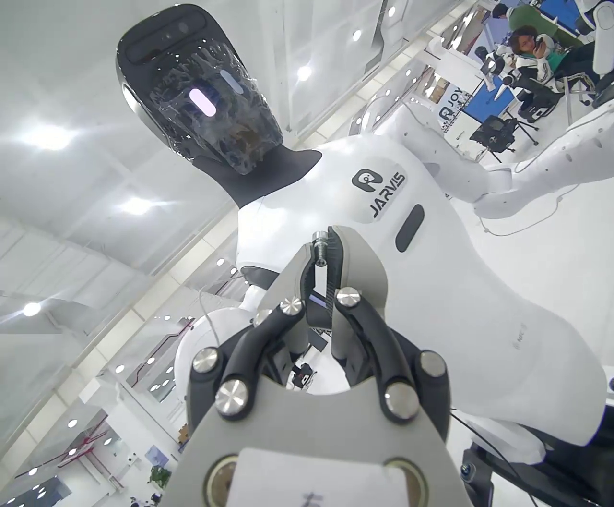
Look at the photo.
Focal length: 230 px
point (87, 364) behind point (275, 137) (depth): 3.6 m
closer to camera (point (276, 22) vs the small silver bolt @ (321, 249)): the small silver bolt @ (321, 249)
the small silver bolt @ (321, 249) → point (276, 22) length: 4.4 m
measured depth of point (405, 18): 4.7 m
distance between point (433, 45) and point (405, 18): 0.8 m
